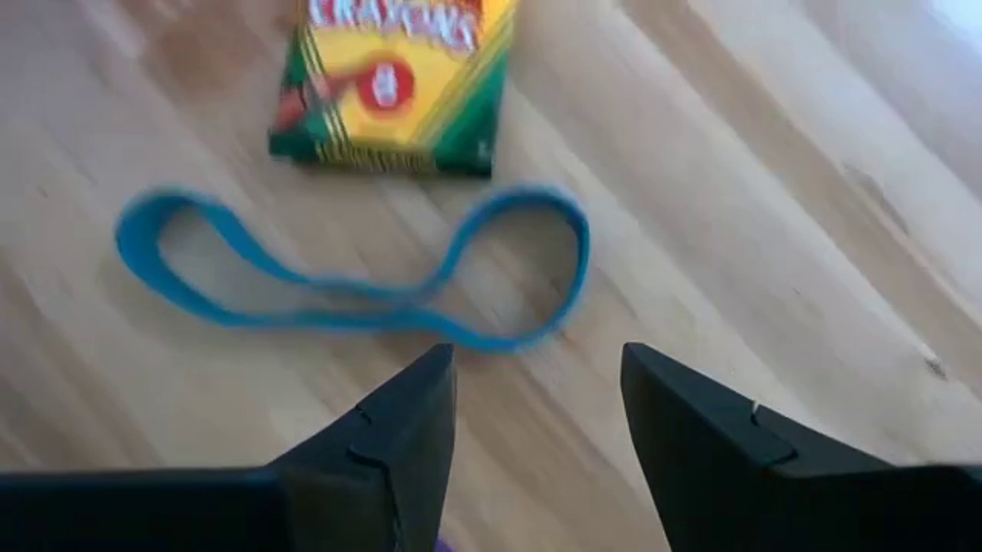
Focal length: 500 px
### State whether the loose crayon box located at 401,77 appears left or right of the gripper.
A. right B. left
B. left

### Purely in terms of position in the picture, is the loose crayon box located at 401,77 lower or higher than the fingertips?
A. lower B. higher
B. higher

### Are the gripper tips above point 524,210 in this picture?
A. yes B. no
B. no

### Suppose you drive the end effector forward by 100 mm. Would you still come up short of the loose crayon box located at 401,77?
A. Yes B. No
B. No

